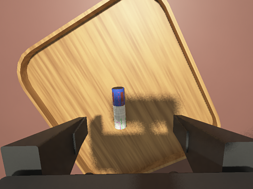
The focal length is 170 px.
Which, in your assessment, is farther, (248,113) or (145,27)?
(248,113)

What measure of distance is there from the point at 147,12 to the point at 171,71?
2.69 inches

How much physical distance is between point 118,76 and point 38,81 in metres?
0.099

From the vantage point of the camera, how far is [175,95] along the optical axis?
19.8 centimetres

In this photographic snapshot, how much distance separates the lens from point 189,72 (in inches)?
7.45

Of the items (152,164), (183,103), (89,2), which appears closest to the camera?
(89,2)

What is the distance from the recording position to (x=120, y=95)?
0.615ft

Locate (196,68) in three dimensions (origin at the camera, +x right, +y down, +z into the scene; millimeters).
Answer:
(74, -28, 176)

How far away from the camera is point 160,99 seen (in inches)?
7.87

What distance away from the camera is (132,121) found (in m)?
0.210

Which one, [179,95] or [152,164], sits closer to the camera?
[179,95]

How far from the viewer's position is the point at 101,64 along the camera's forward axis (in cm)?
19.3

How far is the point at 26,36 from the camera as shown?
0.631 feet

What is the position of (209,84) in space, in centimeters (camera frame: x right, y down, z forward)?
(9.7, -1.2, 19.5)

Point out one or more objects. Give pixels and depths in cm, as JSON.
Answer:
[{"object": "battery", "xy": [119, 107], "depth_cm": 19.1}, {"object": "tray", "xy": [128, 61], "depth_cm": 19.0}]

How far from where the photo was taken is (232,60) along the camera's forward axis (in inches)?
7.32

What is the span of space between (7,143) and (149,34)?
241 millimetres

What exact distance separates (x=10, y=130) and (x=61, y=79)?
0.110m
